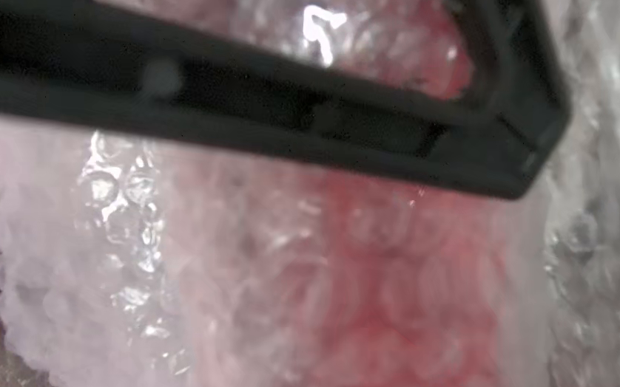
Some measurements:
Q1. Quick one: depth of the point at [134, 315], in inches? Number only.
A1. 8.1

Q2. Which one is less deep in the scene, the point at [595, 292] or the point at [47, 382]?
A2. point at [595, 292]

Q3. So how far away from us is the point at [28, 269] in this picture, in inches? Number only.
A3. 9.5

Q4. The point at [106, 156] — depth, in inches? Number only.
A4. 7.6

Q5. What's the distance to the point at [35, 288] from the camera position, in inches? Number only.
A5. 9.5

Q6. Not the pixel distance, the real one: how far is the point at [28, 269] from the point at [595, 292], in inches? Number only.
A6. 8.9

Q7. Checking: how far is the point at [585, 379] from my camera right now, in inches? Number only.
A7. 4.1

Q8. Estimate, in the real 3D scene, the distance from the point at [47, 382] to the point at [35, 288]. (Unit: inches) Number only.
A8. 1.7

